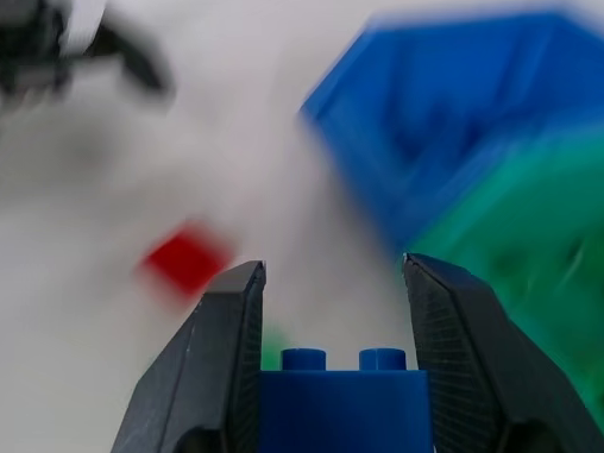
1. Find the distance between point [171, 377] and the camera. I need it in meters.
approximately 0.065 metres
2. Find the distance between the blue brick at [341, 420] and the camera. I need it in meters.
approximately 0.083 metres
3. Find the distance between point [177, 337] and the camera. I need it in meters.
approximately 0.071 metres
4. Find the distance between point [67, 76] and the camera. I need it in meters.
approximately 0.257 metres
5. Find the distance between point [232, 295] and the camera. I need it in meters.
approximately 0.080 metres
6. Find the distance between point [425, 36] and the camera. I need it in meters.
approximately 0.256 metres
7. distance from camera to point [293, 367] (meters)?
approximately 0.090 metres
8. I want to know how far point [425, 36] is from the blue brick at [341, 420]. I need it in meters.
approximately 0.230 metres
